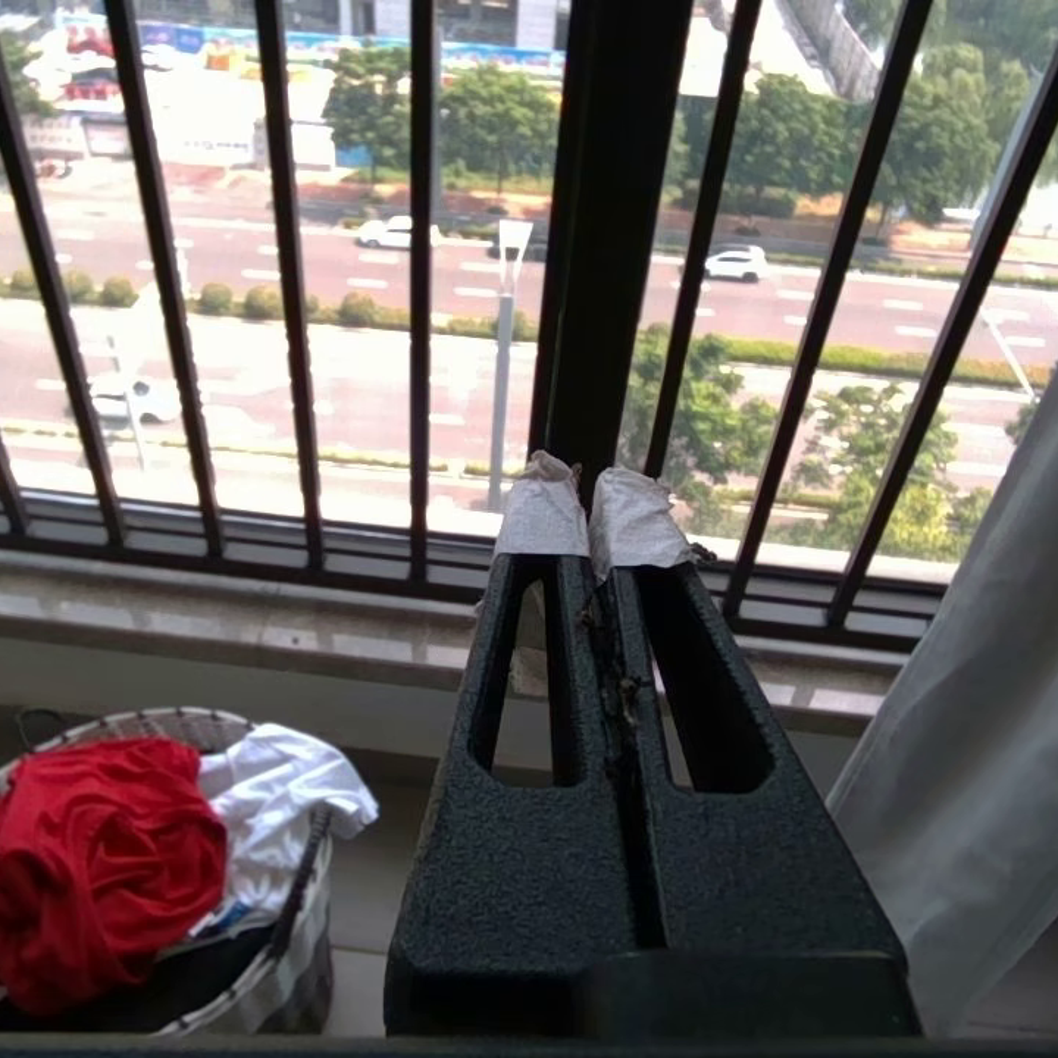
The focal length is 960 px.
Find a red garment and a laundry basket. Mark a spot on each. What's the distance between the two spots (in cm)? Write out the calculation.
Red garment: pixel (91, 891), depth ≈ 77.7 cm
Laundry basket: pixel (274, 1001), depth ≈ 82.2 cm
Offset in the image plane ≈ 17.8 cm
Depth offset = 82.2 − 77.7 = 4.5 cm
Straight-line distance = √(offset in the image plane² + depth offset²) = √(17.8² + 4.5²) = 18.4 cm
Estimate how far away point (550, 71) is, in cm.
80.3
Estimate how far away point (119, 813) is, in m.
0.821
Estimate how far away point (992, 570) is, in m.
0.560
